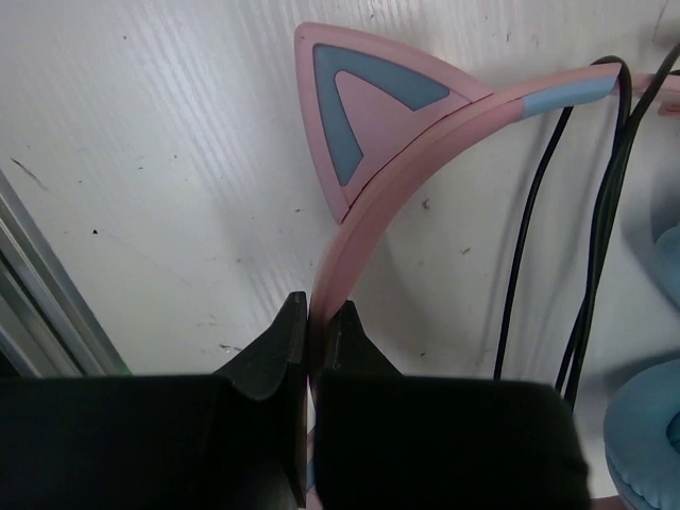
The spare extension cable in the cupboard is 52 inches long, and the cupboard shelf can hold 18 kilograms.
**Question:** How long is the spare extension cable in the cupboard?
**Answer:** The spare extension cable is 52 inches long.

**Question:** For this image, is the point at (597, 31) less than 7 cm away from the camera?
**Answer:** nope

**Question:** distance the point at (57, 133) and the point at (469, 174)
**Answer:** 15.8 cm

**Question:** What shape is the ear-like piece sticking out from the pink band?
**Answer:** It is roughly triangular, like a cat's ear.

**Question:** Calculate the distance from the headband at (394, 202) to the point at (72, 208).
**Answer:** 13.9 cm

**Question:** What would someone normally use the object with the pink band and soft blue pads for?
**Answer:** It is normally worn on the head for listening to audio.

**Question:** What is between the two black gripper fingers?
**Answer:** The pink curved band

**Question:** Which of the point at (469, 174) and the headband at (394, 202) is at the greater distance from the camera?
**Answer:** the point at (469, 174)

